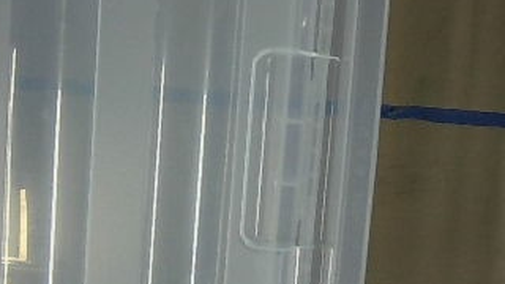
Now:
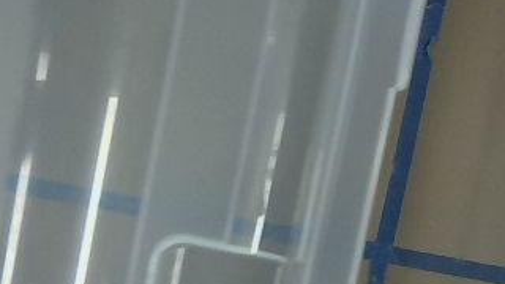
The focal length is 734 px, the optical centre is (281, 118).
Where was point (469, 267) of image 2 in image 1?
out of view
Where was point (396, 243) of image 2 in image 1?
out of view
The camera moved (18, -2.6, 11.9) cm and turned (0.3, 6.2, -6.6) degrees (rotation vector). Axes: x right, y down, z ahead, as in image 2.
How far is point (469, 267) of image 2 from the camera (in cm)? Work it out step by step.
Match in image 1: out of view, so can't triangulate
Depth ≈ 40.1 cm
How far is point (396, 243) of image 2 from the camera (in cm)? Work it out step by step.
Match in image 1: out of view, so can't triangulate
Depth ≈ 39.6 cm
